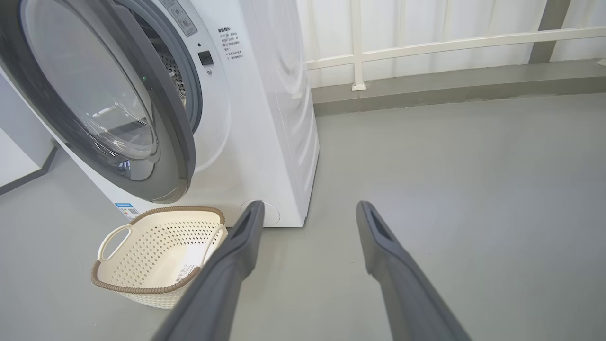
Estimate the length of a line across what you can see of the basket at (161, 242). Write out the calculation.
Actual size ≈ 23.7 cm
Endpoints: (122, 294), (189, 206)
Size in the image = sqrt((189 - 122)^2 + (294 - 206)^2) = 111 px
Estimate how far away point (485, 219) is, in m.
0.551
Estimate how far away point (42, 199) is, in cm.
109.6
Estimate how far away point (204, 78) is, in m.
0.430
